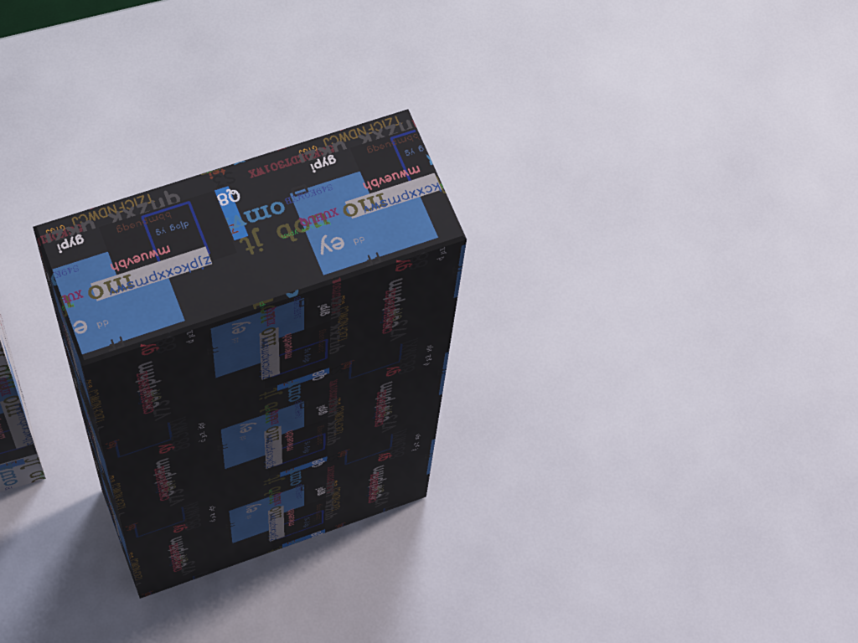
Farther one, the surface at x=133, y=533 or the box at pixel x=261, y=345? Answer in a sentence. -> I think the surface at x=133, y=533.
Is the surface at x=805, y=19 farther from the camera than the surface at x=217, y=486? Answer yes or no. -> yes
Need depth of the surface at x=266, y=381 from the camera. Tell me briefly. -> Maybe 47.0cm.
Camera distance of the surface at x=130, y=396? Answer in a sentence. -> The camera is 44.8cm from the surface at x=130, y=396.
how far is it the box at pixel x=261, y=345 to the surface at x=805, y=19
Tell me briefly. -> Approximately 29.1cm.
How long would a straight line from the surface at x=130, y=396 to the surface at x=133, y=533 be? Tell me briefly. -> 8.7cm
